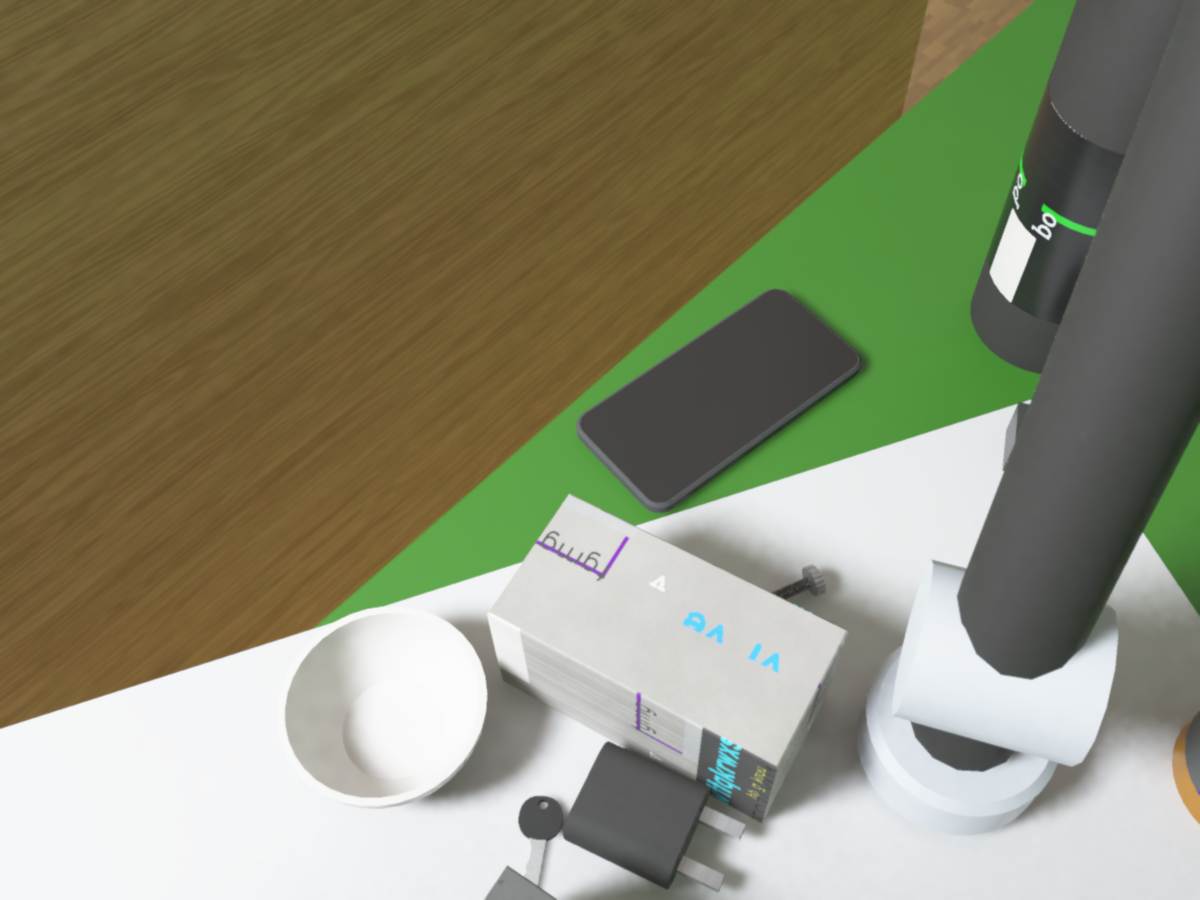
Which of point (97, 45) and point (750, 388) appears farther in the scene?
point (97, 45)

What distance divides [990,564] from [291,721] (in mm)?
289

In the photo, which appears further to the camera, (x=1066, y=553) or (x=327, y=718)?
(x=327, y=718)

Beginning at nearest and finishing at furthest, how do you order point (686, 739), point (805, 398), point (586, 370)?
point (686, 739) → point (805, 398) → point (586, 370)

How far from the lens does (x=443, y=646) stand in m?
0.538

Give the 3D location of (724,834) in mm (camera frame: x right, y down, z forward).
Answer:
(51, 156, 502)

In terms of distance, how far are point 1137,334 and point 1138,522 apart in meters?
0.074

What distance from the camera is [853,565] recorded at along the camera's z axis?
578 millimetres

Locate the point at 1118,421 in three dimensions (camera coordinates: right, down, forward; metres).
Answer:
(0.144, -0.008, 0.344)

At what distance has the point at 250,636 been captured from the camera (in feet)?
3.889

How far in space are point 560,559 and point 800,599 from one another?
0.129 metres

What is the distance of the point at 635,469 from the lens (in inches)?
23.65

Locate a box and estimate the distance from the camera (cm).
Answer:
[665, 653], 48.1 cm

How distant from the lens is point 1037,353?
624 mm

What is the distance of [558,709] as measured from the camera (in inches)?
21.28

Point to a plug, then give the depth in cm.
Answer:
[644,818], 49.4 cm

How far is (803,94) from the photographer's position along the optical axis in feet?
4.569

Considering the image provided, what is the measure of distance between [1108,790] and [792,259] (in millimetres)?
315

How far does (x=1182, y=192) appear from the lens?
0.299m
